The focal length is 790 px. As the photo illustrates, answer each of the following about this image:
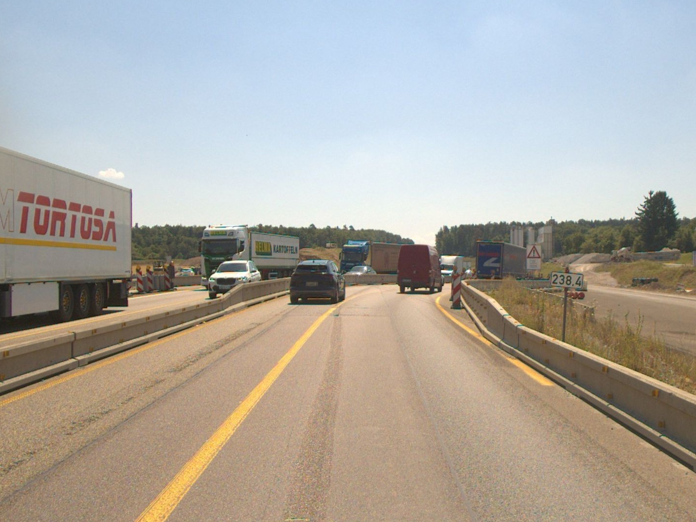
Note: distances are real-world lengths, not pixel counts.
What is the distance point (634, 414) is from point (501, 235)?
65.9 metres

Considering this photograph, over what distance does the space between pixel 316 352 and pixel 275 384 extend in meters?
3.47

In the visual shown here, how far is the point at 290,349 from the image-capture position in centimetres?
1377

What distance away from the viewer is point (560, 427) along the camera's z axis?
24.4 feet

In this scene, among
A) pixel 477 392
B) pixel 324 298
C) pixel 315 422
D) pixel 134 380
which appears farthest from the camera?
pixel 324 298

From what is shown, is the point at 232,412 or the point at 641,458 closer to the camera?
the point at 641,458

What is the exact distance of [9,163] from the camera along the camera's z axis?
1834cm

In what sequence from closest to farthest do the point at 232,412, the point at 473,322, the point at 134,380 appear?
the point at 232,412 < the point at 134,380 < the point at 473,322

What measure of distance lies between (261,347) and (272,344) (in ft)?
1.50

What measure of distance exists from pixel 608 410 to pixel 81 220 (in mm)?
18042

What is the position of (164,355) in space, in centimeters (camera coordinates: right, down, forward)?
(-304, 149, 1320)

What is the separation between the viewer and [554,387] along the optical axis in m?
9.89

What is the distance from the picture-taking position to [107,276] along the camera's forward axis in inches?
988

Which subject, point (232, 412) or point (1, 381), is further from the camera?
point (1, 381)

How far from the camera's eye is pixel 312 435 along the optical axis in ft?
22.7

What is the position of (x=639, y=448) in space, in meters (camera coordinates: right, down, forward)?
(2.50, 1.53, 6.65)

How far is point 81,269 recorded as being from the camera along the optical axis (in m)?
22.9

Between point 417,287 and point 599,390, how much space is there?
35.9 m

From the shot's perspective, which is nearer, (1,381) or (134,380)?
(1,381)

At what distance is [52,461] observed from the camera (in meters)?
6.04

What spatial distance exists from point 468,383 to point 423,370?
3.07 ft

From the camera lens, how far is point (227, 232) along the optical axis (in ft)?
166

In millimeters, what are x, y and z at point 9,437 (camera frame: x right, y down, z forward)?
(-2982, 1487, 7114)
